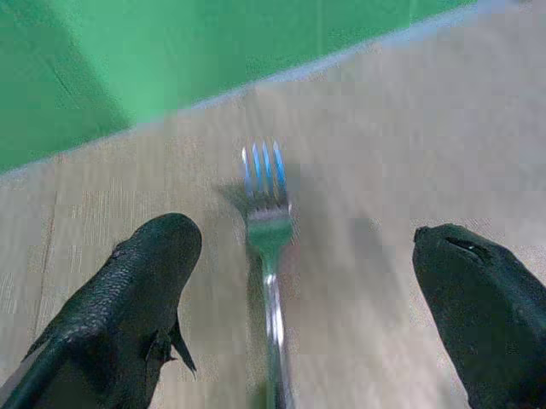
<question>Tell me the distance from the viewpoint to the metal fork at (x=268, y=256). Measure in centimeters. Tell me briefly.</question>
<answer>20.0 centimetres or so.</answer>
<question>Tell me the distance from the viewpoint to the spot at pixel (x=216, y=290). Measure in centimeters. Tell me briefly.</question>
<answer>19.6 centimetres or so.</answer>
<question>Tell me the distance from the viewpoint to the spot at pixel (x=455, y=292). Measure in centimeters. Tell me briefly.</question>
<answer>8.1 centimetres or so.</answer>
<question>Tell me the distance from the viewpoint to the spot at pixel (x=311, y=48). Measure in centimeters. Tell me briefly.</question>
<answer>28.2 centimetres or so.</answer>
<question>Tell me the distance from the viewpoint to the spot at pixel (x=496, y=204). Measure in centimeters. Tell me briefly.</question>
<answer>19.4 centimetres or so.</answer>
<question>Tell me the distance from the viewpoint to the spot at pixel (x=145, y=192). Measure in centimeters. Tell me briefly.</question>
<answer>25.1 centimetres or so.</answer>
<question>Distance from camera to the spot at pixel (x=188, y=192): does it exceed 42 centimetres? Answer yes or no.</question>
<answer>no</answer>
